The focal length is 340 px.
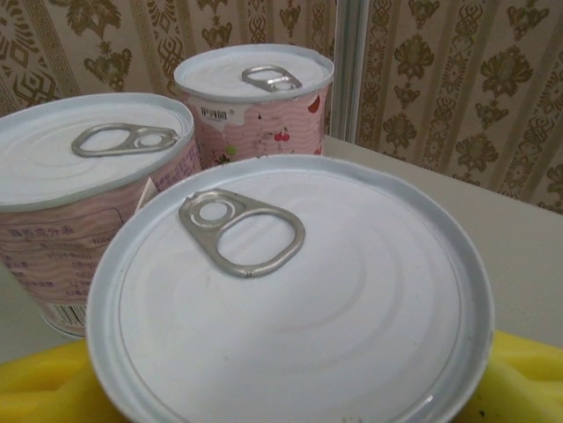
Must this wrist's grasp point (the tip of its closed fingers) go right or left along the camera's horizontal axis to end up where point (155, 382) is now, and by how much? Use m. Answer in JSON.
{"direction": "left", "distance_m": 0.022}

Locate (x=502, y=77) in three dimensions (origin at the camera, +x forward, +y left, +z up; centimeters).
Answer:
(50.7, -32.6, 20.0)

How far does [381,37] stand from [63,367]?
654 millimetres

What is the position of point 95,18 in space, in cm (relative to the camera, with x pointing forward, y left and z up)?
(30.9, 17.2, 17.6)

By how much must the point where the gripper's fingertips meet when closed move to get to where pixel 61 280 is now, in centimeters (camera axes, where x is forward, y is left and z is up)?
(1.0, 7.0, 1.3)

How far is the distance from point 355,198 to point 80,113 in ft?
0.35

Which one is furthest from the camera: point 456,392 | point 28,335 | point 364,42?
point 364,42

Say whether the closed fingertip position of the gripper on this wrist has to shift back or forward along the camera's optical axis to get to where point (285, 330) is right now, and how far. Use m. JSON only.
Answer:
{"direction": "back", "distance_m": 0.036}

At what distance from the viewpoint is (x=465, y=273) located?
2.58 inches

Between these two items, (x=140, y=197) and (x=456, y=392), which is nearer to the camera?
(x=456, y=392)

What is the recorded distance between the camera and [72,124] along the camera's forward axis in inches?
4.70

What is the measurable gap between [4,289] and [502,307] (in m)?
0.20

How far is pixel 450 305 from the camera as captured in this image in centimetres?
6.1

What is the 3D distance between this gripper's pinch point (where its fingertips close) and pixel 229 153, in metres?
0.09

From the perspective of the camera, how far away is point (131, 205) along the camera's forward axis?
94 mm

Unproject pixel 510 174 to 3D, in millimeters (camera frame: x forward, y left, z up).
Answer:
(569, -379, 62)

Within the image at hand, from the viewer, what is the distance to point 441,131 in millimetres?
608

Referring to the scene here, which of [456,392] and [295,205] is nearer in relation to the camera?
[456,392]

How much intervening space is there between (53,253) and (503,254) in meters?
0.17

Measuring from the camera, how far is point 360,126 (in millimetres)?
711

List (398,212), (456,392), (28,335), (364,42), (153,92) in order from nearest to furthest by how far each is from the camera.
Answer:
(456,392) → (398,212) → (28,335) → (153,92) → (364,42)

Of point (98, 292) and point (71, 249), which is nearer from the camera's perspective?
point (98, 292)

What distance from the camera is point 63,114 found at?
0.13 m

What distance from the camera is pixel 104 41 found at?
32.2cm

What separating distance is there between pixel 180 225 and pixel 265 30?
470 mm

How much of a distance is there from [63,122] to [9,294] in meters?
0.07

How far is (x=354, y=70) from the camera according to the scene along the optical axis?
0.64 metres
